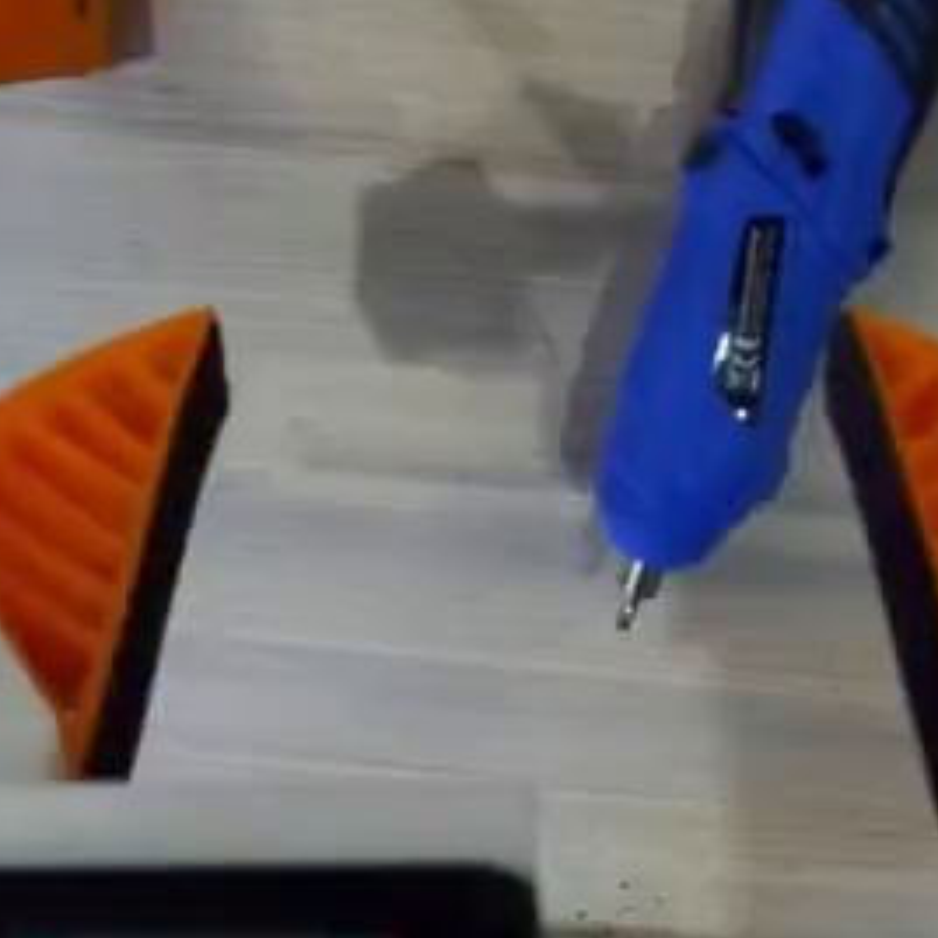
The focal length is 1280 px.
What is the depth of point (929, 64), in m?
0.300
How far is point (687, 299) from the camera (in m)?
0.311
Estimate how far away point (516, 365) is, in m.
0.356
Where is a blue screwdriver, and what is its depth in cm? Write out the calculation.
Location: (848, 15)
Edges: (683, 166), (885, 234)
Size in the image = sqrt((885 - 683)**2 + (234 - 166)**2) = 213 px
Real size ~ 5.1 cm
Depth = focal length * real size / size in the image = 1280 * 5.1 / 213 = 30.6 cm
